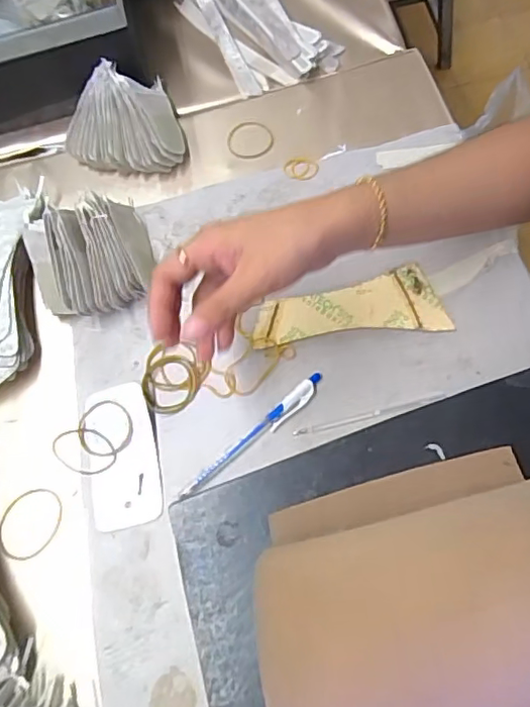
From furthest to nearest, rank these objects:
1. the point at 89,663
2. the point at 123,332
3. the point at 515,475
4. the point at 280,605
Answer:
the point at 123,332 → the point at 89,663 → the point at 515,475 → the point at 280,605

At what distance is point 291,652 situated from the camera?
28.6 cm

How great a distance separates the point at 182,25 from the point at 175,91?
93 mm

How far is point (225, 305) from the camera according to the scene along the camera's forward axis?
34.8 centimetres

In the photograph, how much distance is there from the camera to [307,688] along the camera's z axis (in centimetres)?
27.8

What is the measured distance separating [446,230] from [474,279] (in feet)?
0.283

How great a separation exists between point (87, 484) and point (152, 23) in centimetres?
49.1

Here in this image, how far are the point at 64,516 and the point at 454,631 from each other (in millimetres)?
302

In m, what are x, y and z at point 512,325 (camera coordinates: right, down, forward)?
(0.201, -0.027, 0.454)

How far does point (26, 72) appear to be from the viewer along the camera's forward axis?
50.5 centimetres

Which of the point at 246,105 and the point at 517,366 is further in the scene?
the point at 246,105

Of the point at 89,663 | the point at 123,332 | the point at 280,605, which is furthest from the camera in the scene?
the point at 123,332

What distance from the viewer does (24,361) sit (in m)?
0.486

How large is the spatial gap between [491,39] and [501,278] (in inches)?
48.27

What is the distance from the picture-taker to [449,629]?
0.279 meters

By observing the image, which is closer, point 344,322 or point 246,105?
point 344,322

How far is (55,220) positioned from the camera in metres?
0.463

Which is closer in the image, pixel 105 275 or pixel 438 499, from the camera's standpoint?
pixel 438 499

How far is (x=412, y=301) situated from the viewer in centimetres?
46.4

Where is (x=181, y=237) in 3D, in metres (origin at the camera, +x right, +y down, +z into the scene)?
(-0.077, -0.112, 0.516)

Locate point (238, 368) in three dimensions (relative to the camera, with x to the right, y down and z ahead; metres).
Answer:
(-0.020, 0.006, 0.472)

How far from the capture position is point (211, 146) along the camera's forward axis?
0.536m

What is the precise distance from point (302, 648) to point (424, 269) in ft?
0.984
